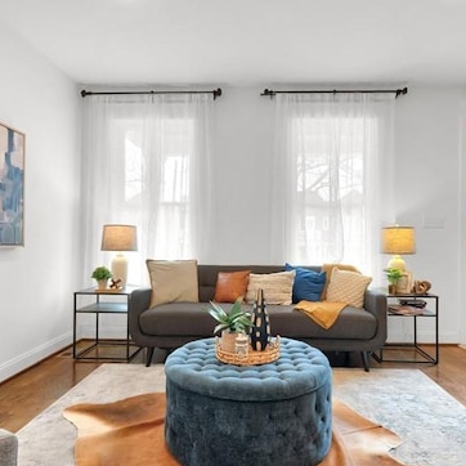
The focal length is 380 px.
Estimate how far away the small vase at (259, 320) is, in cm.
206.8
